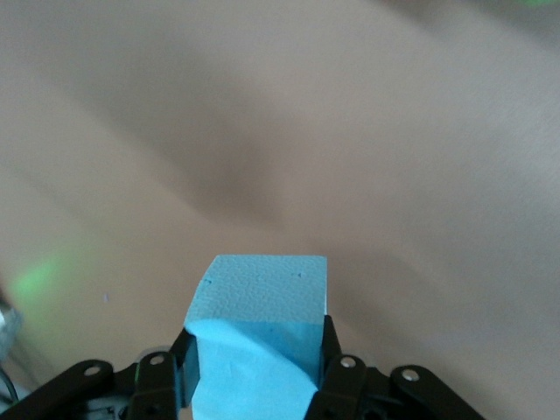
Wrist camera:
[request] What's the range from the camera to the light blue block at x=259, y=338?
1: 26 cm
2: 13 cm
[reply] 2
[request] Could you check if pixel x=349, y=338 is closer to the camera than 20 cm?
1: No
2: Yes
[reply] 1
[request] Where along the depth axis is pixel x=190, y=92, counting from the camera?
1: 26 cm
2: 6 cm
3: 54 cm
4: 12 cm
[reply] 1
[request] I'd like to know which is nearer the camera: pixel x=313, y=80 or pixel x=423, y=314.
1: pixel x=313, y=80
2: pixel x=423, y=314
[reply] 1
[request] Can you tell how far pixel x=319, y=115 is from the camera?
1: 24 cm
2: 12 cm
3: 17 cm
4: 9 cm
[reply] 1
